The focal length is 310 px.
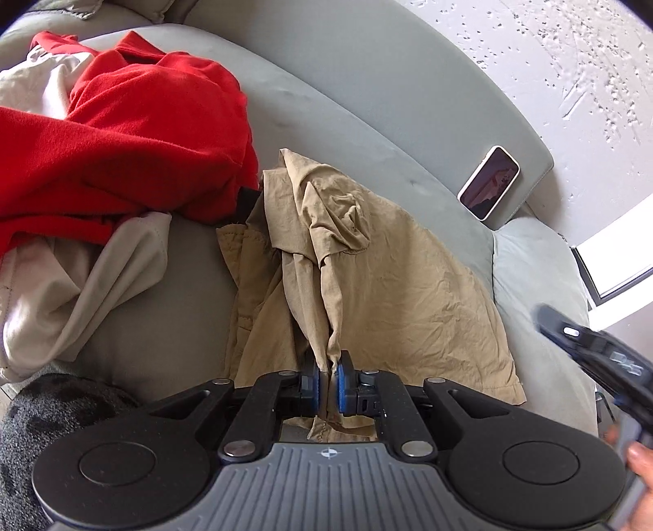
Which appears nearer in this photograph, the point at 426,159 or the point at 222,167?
the point at 222,167

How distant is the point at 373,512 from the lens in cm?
4.2

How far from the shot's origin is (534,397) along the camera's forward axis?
1.119ft

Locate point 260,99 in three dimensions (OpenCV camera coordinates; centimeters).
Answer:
(-9.7, -26.0, 35.4)

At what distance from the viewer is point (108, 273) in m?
0.121

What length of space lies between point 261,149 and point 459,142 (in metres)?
0.441

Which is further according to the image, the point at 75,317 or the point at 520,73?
the point at 520,73

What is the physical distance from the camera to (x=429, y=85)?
0.489 meters

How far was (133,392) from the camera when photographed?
133 millimetres

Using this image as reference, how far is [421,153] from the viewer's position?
0.556 meters

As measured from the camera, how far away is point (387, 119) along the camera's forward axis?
0.531 meters

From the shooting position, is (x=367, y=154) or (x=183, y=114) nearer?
(x=183, y=114)

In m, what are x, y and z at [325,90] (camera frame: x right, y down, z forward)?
(-0.009, -0.390, 0.509)

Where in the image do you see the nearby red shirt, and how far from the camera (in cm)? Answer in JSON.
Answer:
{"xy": [123, 135], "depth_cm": 10.7}

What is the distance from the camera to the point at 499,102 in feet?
1.600

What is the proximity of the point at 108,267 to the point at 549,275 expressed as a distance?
695 millimetres

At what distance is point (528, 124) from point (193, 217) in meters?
0.705

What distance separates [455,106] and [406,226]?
0.486 metres
